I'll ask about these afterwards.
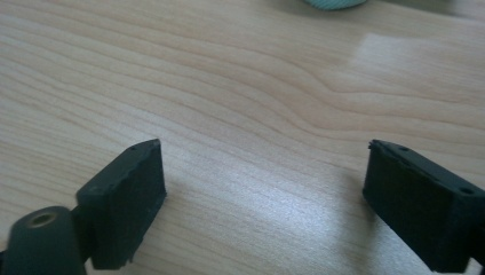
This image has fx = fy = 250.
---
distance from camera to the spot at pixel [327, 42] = 147mm.
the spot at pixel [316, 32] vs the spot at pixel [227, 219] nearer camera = The spot at pixel [227, 219].
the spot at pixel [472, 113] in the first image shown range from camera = 119mm.
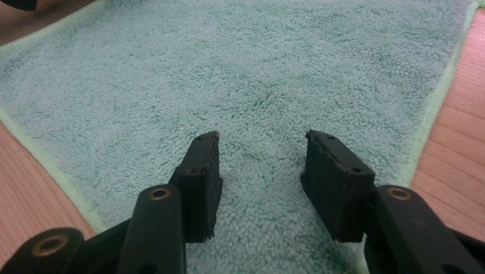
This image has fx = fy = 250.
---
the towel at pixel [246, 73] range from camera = 141mm.
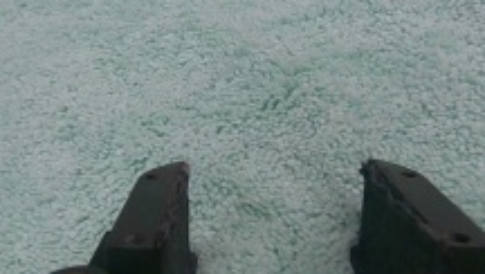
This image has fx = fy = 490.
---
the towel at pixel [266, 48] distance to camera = 141mm.
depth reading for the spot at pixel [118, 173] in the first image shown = 67mm.
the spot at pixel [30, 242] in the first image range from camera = 51mm.
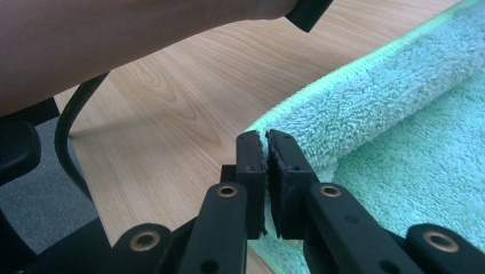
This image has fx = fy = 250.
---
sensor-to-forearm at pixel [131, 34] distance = 145mm.
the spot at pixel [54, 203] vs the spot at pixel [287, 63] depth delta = 738mm.
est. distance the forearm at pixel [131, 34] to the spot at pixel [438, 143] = 209mm.
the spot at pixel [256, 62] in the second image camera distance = 147mm.
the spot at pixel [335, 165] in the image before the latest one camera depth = 106mm.
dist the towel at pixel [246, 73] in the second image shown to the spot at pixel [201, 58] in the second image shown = 37mm.
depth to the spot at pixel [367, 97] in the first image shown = 126mm.
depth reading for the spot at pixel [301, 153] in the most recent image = 84mm.
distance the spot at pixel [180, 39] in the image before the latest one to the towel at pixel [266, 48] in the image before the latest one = 28mm.
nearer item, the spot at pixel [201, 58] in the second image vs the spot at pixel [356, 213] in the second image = The spot at pixel [356, 213] in the second image.
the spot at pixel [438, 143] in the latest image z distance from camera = 167mm.
